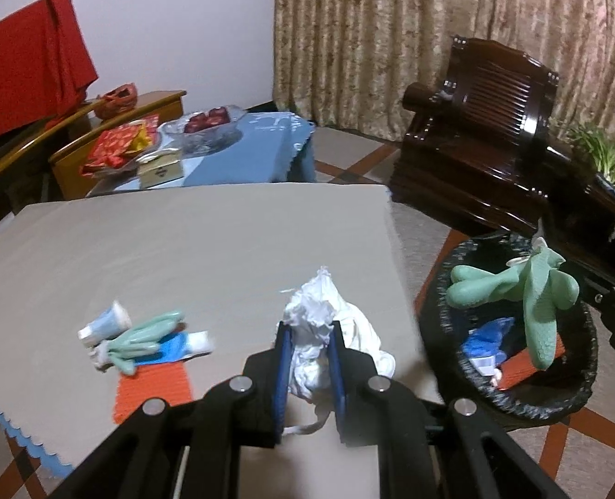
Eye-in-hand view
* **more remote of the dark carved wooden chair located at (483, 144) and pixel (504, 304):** dark carved wooden chair located at (483, 144)
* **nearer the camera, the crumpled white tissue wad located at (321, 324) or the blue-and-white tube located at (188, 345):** crumpled white tissue wad
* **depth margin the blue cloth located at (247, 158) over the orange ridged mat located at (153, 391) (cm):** 46.4
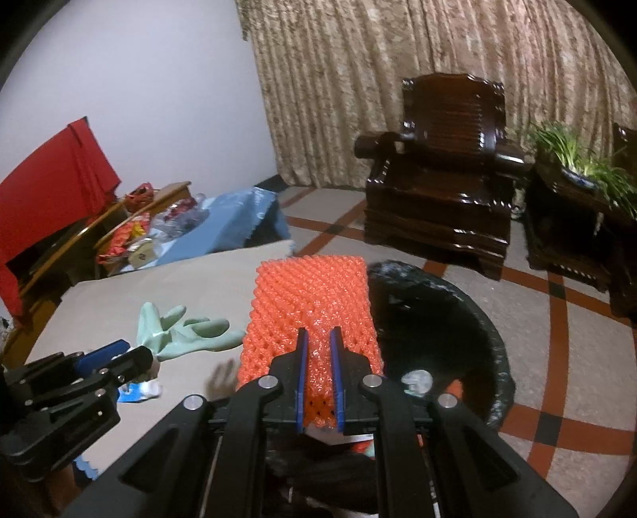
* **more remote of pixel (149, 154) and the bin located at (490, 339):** pixel (149, 154)
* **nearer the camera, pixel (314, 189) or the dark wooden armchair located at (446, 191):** dark wooden armchair located at (446, 191)
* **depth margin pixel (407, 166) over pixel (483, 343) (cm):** 108.1
